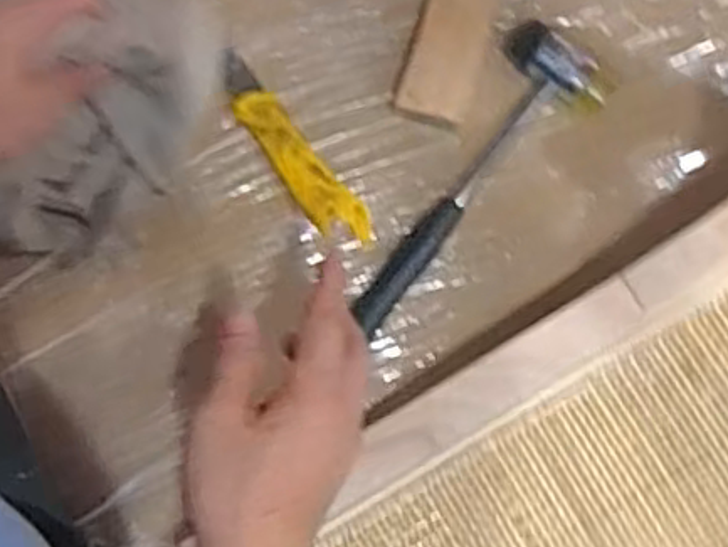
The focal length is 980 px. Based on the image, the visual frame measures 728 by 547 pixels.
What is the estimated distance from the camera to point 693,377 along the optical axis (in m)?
0.612

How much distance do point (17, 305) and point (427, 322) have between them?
0.956 ft

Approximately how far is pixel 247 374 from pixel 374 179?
0.256 m

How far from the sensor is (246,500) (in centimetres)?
45.6

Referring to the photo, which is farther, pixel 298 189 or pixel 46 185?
pixel 298 189

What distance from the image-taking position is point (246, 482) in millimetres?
458

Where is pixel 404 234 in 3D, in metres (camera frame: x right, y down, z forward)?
(0.029, -0.028, 0.704)

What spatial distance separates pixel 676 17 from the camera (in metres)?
0.741

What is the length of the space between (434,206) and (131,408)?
0.255 m

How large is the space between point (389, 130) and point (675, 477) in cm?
31.0

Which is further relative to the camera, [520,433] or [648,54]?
[648,54]

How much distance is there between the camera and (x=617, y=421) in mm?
617

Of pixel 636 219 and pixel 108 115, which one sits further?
pixel 636 219

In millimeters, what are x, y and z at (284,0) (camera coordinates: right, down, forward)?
(-60, -209, 749)

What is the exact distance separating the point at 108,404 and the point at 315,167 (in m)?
0.220

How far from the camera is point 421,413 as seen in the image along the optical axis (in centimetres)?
63.3

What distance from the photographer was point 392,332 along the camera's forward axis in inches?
27.17

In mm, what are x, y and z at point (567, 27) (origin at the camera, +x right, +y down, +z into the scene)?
(152, -184, 731)

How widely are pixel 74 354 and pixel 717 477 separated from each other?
17.04 inches

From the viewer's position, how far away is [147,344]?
2.264 ft

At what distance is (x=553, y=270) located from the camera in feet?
2.299
